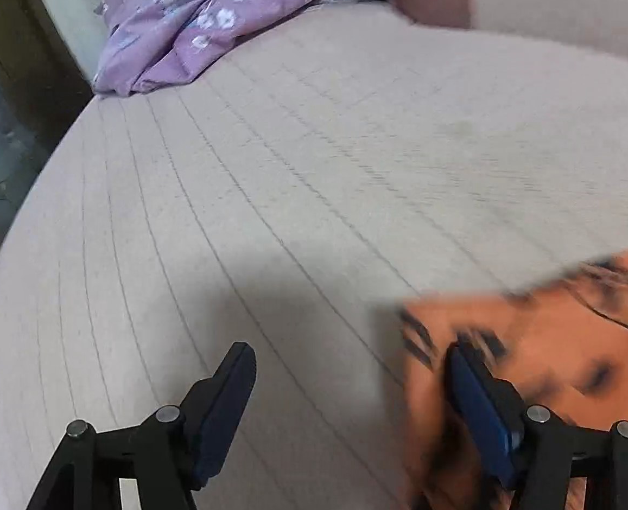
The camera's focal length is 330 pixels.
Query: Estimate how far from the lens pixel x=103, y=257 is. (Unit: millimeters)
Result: 209 mm
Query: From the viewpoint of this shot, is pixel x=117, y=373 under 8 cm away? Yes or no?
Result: No
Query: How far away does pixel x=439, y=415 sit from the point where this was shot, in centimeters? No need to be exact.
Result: 9 cm
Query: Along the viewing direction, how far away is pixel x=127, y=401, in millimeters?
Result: 143 mm
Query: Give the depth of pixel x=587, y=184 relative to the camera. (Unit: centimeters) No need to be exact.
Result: 15 cm
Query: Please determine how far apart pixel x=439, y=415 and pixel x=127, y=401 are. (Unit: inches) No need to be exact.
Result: 6 in
